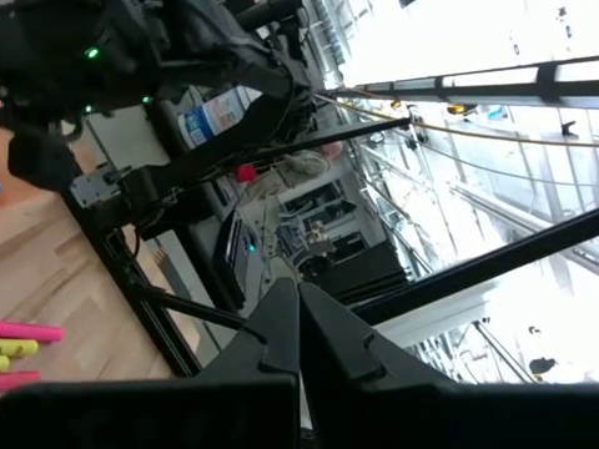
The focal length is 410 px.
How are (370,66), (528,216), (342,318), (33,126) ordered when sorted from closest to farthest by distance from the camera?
(342,318) < (33,126) < (528,216) < (370,66)

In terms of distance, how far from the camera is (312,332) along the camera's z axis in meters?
0.083

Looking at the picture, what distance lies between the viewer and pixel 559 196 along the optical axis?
3.396 metres

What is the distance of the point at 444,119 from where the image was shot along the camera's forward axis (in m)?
4.168

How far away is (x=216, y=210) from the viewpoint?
3.467 ft

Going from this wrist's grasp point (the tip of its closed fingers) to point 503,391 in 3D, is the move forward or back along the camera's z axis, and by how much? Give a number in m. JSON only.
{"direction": "back", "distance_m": 0.072}

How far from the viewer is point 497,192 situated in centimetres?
411.5

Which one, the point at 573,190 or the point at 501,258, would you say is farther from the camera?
the point at 573,190

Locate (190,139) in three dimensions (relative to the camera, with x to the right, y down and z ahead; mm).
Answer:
(-274, -213, 989)

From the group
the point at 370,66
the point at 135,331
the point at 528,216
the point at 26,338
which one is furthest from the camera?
the point at 370,66

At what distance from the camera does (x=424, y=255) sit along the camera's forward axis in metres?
4.889

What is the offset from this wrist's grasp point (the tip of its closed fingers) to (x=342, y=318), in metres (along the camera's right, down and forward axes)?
(0.008, -0.001, -0.028)

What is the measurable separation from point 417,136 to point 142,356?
4.671m

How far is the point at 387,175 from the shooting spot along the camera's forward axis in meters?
4.956

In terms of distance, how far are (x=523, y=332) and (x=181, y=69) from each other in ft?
15.871

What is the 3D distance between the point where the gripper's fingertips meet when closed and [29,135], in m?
0.347

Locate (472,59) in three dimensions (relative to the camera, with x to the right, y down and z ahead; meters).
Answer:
(1.378, -1.329, 3.369)

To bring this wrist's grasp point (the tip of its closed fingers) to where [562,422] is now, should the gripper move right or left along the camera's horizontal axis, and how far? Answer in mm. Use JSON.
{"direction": "right", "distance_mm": 24}

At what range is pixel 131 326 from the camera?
68.4 cm

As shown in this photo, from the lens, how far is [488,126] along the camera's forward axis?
389.6 cm

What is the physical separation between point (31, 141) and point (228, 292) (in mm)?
781

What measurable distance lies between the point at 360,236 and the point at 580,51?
2.700m

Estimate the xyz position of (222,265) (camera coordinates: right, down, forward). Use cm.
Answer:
(-20.9, 10.9, 107.5)

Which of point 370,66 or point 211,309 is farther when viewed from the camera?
point 370,66

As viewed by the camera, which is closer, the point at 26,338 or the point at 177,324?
the point at 26,338

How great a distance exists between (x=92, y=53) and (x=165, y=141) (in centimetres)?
76.0

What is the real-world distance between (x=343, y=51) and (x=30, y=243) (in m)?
4.657
